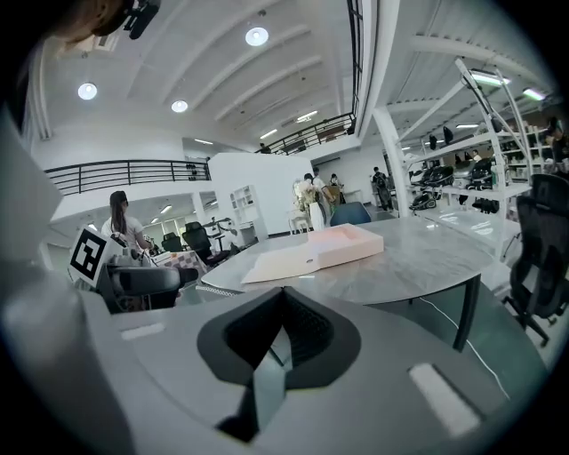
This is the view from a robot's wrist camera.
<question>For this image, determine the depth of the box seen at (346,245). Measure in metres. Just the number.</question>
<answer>0.42</answer>
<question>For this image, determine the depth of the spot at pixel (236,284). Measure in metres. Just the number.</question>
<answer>0.48</answer>
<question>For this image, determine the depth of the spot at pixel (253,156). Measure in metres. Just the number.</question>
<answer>4.19</answer>
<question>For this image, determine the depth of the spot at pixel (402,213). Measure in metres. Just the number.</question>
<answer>2.08</answer>
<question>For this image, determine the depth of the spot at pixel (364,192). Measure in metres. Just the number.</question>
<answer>4.86</answer>
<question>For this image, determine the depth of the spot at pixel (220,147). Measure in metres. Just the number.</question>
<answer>5.95</answer>
